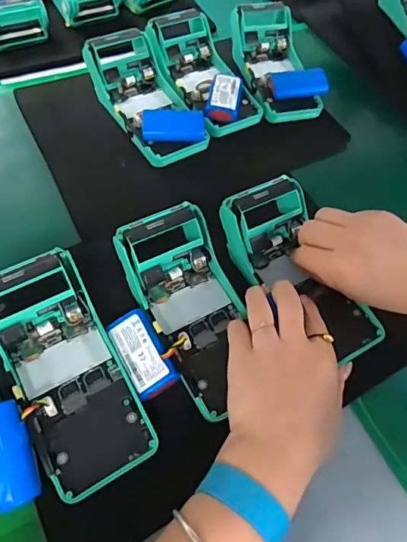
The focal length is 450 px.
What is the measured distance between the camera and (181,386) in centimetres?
36.0

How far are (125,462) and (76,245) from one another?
213 mm

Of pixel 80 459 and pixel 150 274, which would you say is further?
pixel 150 274

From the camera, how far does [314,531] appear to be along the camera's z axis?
34.5cm

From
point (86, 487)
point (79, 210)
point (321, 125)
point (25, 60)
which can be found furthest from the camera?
point (25, 60)

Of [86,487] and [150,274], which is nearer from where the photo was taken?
[86,487]

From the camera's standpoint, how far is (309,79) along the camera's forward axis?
1.809ft

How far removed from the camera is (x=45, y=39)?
0.623m

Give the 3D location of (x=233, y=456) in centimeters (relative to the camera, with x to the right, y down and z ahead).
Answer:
(1.9, 11.4, 28.5)

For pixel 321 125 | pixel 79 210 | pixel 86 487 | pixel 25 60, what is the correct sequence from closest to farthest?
pixel 86 487 → pixel 79 210 → pixel 321 125 → pixel 25 60

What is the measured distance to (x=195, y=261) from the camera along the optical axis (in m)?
0.397

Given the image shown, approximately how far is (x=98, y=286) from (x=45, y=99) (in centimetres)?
26.9

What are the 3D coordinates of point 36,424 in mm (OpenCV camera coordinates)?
(-119, 110, 339)

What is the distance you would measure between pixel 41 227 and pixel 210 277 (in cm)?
18.4

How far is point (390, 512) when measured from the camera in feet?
1.168

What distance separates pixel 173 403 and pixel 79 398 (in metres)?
0.070

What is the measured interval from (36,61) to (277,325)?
0.517 m

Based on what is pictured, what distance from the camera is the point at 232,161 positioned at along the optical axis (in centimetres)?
51.6

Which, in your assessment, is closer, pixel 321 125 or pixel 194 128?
pixel 194 128

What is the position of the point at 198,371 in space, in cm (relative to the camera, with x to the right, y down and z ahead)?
(-0.3, 7.9, 36.9)

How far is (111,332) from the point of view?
0.377m

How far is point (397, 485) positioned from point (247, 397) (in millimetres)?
160

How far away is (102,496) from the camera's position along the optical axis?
325mm
